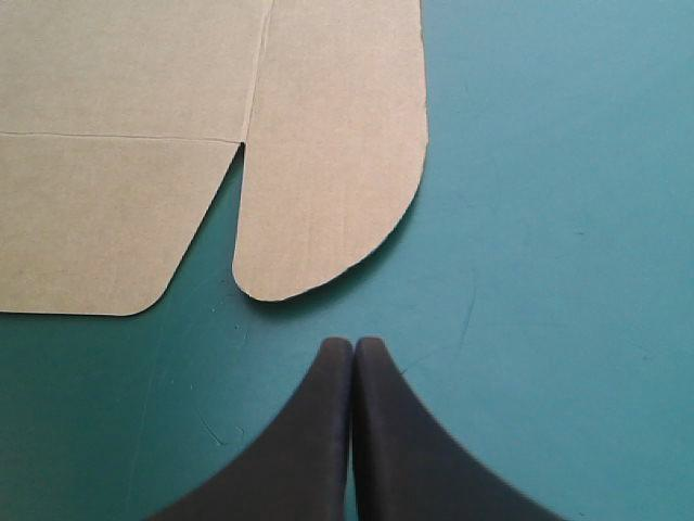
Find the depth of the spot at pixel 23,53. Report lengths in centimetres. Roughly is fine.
Around 32 cm
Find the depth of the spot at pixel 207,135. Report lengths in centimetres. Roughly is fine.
Around 29 cm
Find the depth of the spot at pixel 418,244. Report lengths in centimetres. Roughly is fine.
Around 26 cm
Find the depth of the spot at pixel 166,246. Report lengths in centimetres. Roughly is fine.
Around 26 cm
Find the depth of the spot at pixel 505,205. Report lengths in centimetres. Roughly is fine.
Around 27 cm
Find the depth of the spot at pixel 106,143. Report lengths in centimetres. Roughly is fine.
Around 29 cm
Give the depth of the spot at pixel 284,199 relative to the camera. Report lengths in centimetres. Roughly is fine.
Around 27 cm
